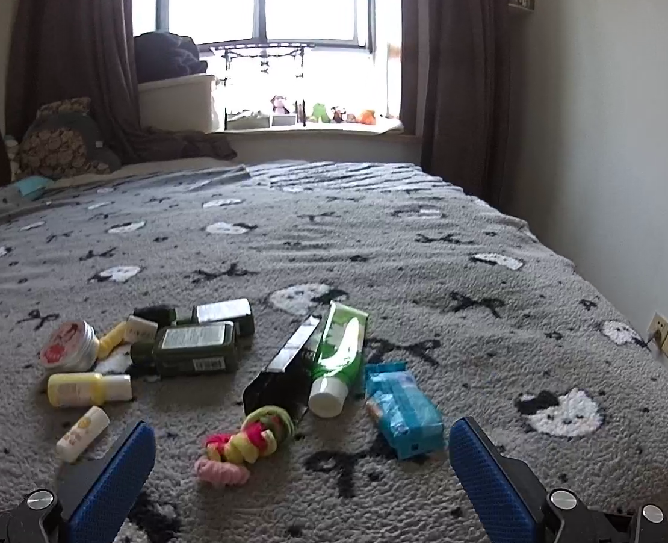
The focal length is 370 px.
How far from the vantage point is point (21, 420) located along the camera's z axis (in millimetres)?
224

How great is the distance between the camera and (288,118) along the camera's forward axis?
6.448ft

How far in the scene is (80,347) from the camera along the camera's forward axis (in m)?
0.282

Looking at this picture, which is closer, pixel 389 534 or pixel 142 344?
pixel 389 534

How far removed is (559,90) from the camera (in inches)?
49.06

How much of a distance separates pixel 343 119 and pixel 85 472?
2447 mm

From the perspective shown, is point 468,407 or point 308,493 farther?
point 468,407

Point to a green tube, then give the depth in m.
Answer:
[337,357], 0.315 m

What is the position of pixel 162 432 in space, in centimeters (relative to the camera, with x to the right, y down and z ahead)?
(-13.0, 12.1, 24.2)

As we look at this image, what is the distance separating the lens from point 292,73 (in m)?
2.004

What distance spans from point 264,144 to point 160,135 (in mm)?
497

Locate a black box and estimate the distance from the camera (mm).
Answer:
[285,369], 282 mm

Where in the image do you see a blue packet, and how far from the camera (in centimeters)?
[402,409], 25.5 centimeters

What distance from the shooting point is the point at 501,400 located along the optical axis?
0.945 feet

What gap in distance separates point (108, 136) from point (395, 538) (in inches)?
72.91

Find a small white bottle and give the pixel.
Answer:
[82, 433]

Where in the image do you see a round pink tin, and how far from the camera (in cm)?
(70, 343), 28.2 cm

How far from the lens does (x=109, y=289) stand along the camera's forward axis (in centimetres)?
45.2

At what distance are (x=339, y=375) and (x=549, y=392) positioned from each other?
200 millimetres

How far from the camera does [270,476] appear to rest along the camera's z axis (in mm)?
213

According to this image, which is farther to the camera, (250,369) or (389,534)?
(250,369)

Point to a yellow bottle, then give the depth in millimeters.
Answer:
(88,388), 250 millimeters

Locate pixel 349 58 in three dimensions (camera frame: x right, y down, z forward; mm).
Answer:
(133, -1394, 2129)
